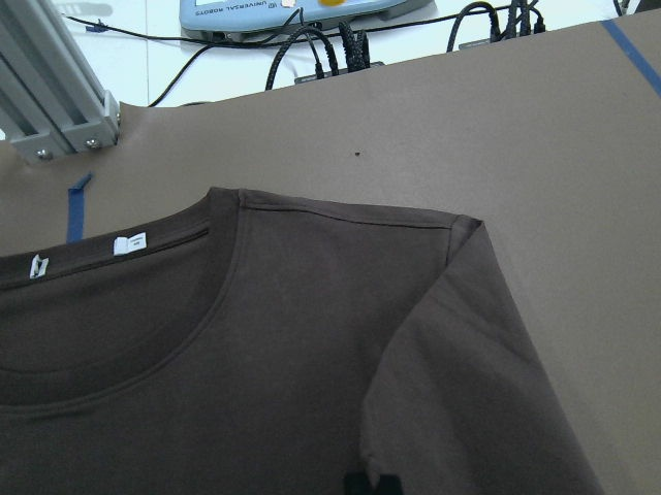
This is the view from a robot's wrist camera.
The range from the camera to the spot at pixel column 190, row 273 is 279 mm.
The distance from the camera to the spot at pixel column 214, row 390 is 243 mm.
Measured from the camera, the spot at pixel column 260, row 314 is 263 mm away.
When the spot at pixel column 509, row 321 and the spot at pixel column 422, row 453 are compared by camera distance, the farther is the spot at pixel column 509, row 321.
Of the spot at pixel column 275, row 250 and the spot at pixel column 374, row 418, the one sitting further away is the spot at pixel column 275, row 250.
In the real scene, the spot at pixel column 422, row 453 and the spot at pixel column 509, row 321 are separated by 84 mm, point to point.
